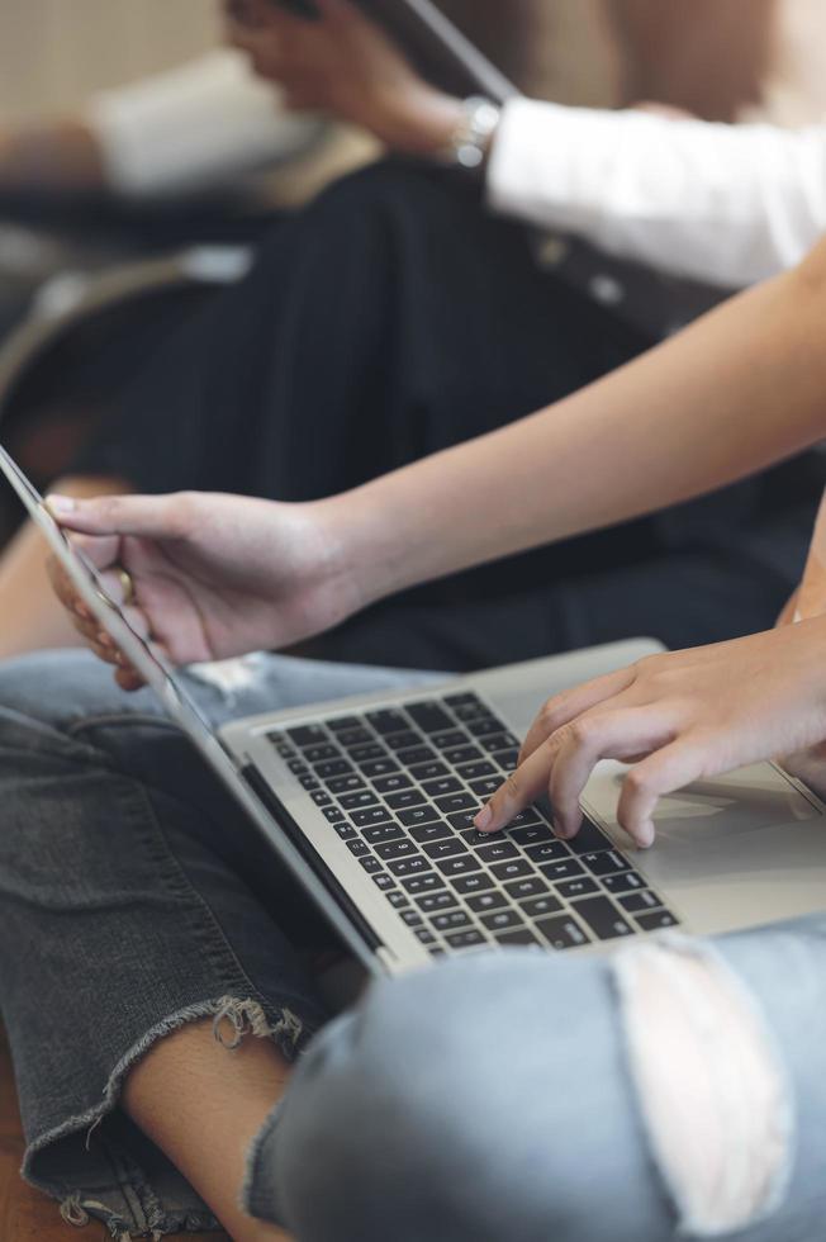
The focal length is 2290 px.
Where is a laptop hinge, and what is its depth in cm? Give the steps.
Pixel: (312, 857)
Edge pixels: (243, 766), (383, 951)
Apparent span = √((383 − 243)² + (951 − 766)²) = 232 px
Real span ≈ 10.1 cm
Depth = focal length × real span ÷ apparent span = 2290 × 10.1 ÷ 232 = 99.7 cm
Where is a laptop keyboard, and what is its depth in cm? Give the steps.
Pixel: (440, 845)
Edge pixels: (295, 728), (660, 929)
Apparent span = √((660 − 295)² + (929 − 728)²) = 417 px
Real span ≈ 18.0 cm
Depth = focal length × real span ÷ apparent span = 2290 × 18.0 ÷ 417 = 98.8 cm
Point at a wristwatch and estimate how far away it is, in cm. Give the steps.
Pixel: (473, 134)
Edge pixels: (459, 167), (488, 99)
Apparent span = √((488 − 459)² + (167 − 99)²) = 74 px
Real span ≈ 4.8 cm
Depth = focal length × real span ÷ apparent span = 2290 × 4.8 ÷ 74 = 148.5 cm
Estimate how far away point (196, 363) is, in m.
1.428
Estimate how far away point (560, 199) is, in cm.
140.6
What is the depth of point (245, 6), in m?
1.592
